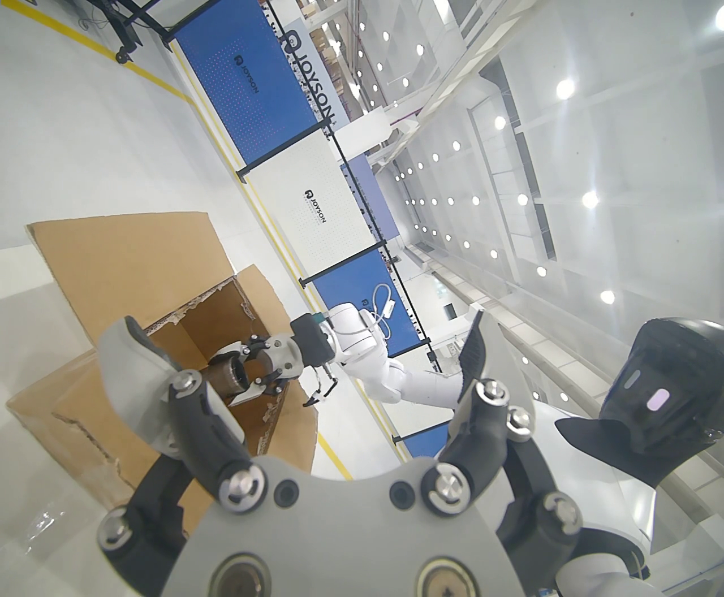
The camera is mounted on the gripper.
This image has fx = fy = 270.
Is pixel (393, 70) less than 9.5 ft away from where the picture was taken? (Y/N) N.
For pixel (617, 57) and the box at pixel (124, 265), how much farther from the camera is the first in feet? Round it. 9
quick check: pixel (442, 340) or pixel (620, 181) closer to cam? pixel (620, 181)
